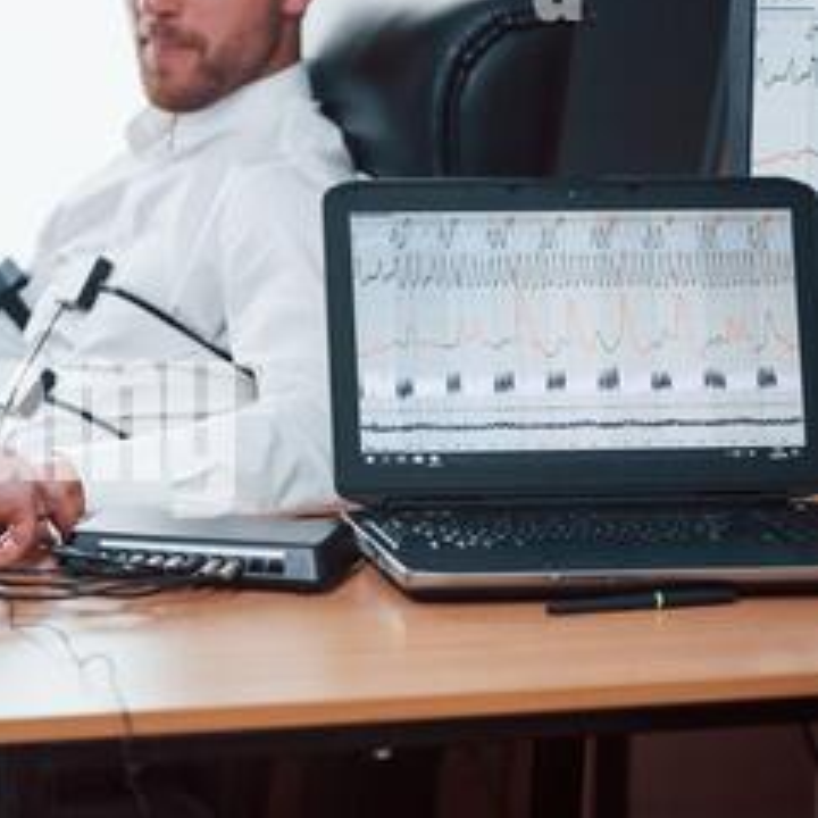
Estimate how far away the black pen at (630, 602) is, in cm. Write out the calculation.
Opposite edges: (544, 607), (740, 593)
Real span across the view ≈ 13.6 cm
Span in pixels = √((740 − 544)² + (607 − 593)²) = 196 px
Focal length ≈ 3410 px
Depth = focal length × real span ÷ span in pixels = 3410 × 13.6 ÷ 196 = 236.6 cm
